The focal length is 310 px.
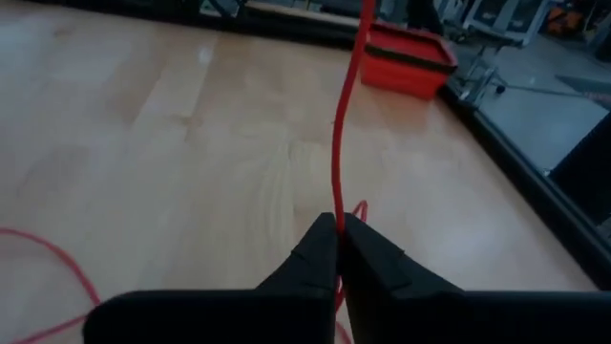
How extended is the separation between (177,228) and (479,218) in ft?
0.737

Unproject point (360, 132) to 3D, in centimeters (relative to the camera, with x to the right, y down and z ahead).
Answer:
(5.1, -4.0, 30.7)

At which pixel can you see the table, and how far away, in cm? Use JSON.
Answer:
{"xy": [57, 258], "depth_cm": 16.0}

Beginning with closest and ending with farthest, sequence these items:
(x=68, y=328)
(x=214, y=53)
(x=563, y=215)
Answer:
(x=68, y=328) < (x=563, y=215) < (x=214, y=53)

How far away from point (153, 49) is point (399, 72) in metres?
0.291

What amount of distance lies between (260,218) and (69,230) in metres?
0.108

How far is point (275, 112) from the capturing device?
0.305 metres

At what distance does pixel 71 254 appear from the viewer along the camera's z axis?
163 millimetres

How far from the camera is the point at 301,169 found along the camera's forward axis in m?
0.249

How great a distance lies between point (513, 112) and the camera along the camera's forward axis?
7.702 ft

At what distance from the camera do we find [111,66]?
31.0 cm

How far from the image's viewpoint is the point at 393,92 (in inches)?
15.39

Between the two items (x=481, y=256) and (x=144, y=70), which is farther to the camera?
(x=144, y=70)

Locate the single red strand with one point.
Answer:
(338, 196)

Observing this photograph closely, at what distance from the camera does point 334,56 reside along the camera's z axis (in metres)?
0.441

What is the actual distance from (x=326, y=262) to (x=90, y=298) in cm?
14.3

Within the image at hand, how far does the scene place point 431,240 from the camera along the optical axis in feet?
0.717

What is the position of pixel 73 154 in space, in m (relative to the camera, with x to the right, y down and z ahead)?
(-0.166, -0.013, 0.215)
